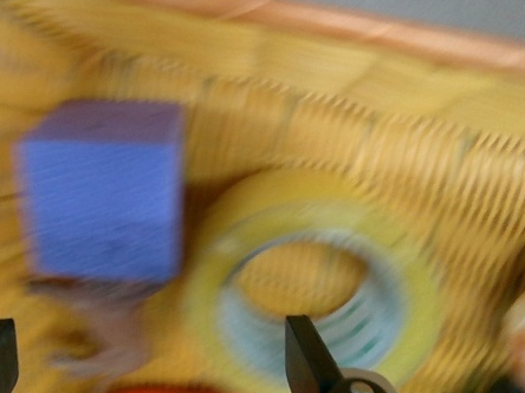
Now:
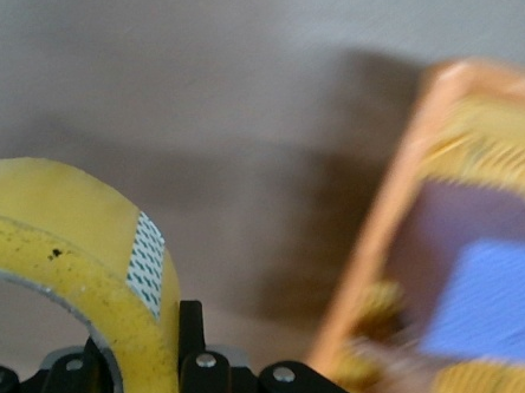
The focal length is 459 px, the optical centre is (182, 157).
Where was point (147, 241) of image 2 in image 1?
out of view
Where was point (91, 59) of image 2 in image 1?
out of view
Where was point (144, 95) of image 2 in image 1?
out of view
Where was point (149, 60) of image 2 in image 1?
out of view
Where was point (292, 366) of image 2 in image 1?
on the gripper
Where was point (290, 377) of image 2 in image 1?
on the gripper
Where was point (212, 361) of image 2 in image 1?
on the gripper
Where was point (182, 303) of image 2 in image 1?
on the gripper
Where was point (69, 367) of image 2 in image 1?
on the gripper
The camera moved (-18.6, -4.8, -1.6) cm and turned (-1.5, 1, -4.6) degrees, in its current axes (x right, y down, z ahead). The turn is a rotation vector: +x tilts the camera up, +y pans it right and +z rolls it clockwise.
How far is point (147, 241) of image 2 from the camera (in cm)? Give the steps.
Match in image 1: out of view, so can't triangulate
Depth: about 14.2 cm
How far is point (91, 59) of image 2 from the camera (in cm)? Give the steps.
Match in image 1: out of view, so can't triangulate
Depth: about 25.1 cm
